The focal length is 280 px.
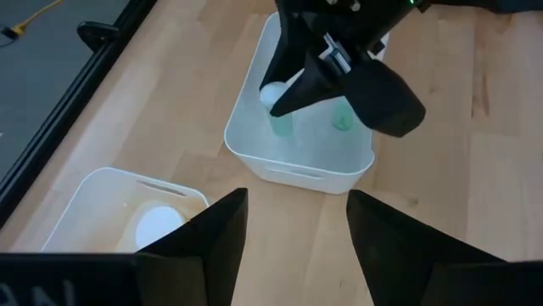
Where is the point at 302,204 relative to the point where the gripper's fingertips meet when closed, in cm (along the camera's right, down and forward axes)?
(2.2, 3.5, 20.0)

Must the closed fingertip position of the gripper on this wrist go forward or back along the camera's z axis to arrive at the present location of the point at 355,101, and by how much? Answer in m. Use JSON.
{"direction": "forward", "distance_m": 0.074}

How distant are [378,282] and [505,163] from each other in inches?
12.23

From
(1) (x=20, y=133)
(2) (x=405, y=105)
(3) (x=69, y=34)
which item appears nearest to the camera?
(2) (x=405, y=105)

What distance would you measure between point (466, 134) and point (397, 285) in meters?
0.317

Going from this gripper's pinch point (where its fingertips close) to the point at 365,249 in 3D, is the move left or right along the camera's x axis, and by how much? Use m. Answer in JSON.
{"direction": "right", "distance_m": 0.019}

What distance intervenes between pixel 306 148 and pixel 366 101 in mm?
158

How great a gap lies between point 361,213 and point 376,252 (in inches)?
0.52

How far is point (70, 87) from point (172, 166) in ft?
0.795

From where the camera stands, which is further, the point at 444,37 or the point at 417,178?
the point at 444,37

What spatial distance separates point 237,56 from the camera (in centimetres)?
42.6

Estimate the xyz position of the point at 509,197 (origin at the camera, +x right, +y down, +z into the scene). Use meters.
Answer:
(0.243, 0.043, 0.280)

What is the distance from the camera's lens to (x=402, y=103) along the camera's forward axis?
169 mm

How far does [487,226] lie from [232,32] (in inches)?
17.02

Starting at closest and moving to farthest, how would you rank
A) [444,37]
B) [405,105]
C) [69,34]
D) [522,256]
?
[405,105], [522,256], [444,37], [69,34]

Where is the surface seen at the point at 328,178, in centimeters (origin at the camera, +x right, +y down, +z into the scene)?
(5.1, 2.1, 25.6)

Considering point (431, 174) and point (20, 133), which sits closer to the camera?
point (431, 174)

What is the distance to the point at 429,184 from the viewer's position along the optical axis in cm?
29.7

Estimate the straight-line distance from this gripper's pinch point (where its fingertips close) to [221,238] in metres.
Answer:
0.048

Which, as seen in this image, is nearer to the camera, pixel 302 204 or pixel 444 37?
pixel 302 204

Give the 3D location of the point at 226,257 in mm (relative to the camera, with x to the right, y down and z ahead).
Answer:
(-12, 26, 71)

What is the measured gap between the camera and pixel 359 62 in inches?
7.57

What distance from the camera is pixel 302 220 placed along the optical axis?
301 millimetres

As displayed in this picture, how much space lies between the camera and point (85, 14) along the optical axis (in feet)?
6.806

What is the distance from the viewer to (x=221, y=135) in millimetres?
365

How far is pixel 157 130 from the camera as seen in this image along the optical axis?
38.5cm

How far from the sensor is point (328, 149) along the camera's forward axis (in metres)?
0.328
